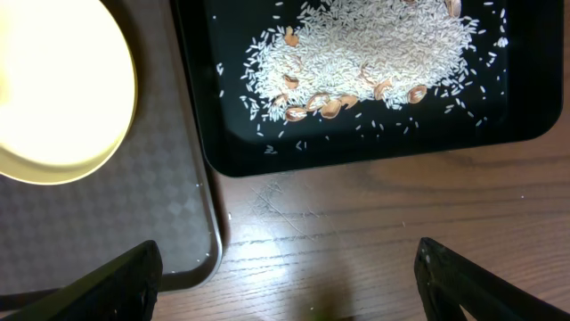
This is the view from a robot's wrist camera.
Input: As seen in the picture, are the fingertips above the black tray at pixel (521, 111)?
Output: No.
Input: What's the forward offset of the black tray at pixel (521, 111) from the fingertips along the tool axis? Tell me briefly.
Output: Roughly 0.172 m.
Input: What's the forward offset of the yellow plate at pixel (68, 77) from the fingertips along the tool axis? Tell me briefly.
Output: Roughly 0.201 m.
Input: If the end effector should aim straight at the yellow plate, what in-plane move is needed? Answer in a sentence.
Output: The move is 0.201 m left and 0.030 m up.
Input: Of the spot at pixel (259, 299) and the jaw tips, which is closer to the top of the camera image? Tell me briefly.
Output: The jaw tips are nearer the top of the camera image than the spot at pixel (259, 299).
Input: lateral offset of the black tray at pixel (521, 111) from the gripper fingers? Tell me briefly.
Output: Close to 0.206 m right.
